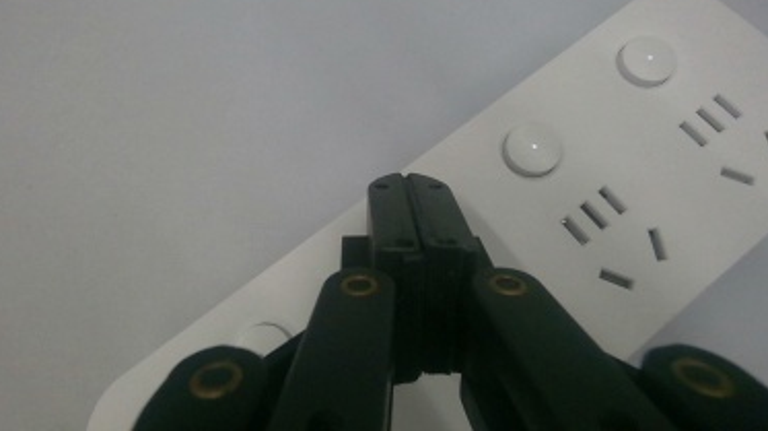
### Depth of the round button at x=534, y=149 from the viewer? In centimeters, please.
11.5 cm.

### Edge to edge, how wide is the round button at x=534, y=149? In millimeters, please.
15 mm.

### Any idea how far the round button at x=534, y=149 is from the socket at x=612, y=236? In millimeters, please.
28 mm.

